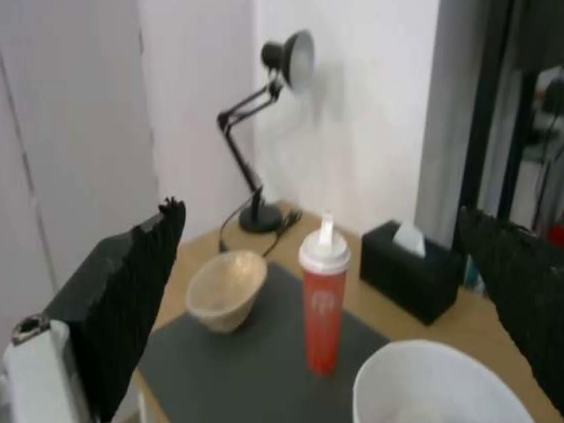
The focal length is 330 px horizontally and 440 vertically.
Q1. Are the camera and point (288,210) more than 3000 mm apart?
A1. No.

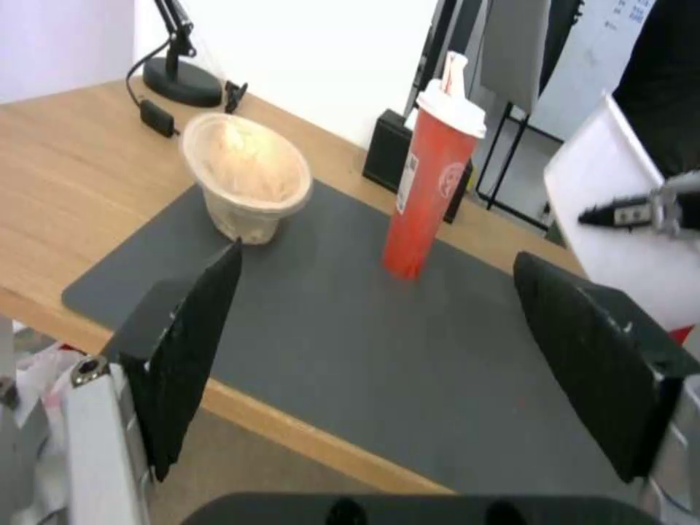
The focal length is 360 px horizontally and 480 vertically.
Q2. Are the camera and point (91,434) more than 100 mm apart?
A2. No.

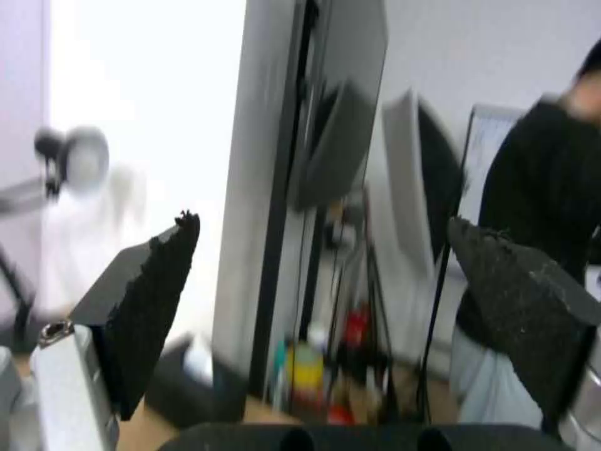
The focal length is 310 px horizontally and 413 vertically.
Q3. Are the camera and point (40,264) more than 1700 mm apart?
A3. No.

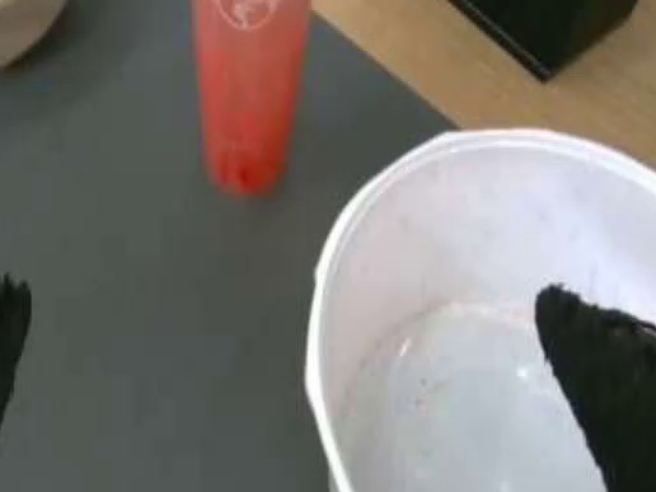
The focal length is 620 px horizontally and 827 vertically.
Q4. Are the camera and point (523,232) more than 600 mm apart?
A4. No.

